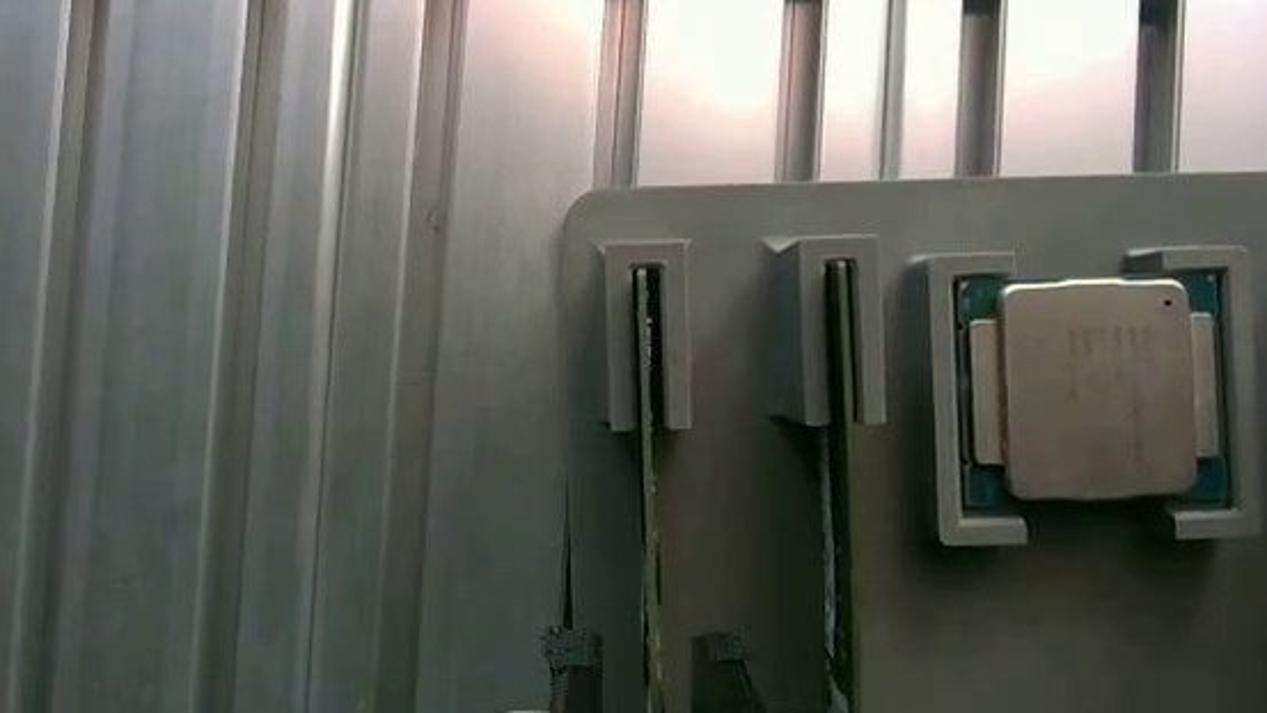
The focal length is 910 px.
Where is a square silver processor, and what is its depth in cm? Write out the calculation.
Location: (1096, 351)
Edge pixels: (1096, 280), (1101, 498)
Size in pixels = sqrt((1101 - 1096)^2 + (498 - 280)^2) = 218 px
Actual size: about 4.3 cm
Distance from the camera = focal length * actual size / size in pixels = 910 * 4.3 / 218 = 17.9 cm
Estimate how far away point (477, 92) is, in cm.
19.8
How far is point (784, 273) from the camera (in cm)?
18.1
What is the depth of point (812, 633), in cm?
18.7
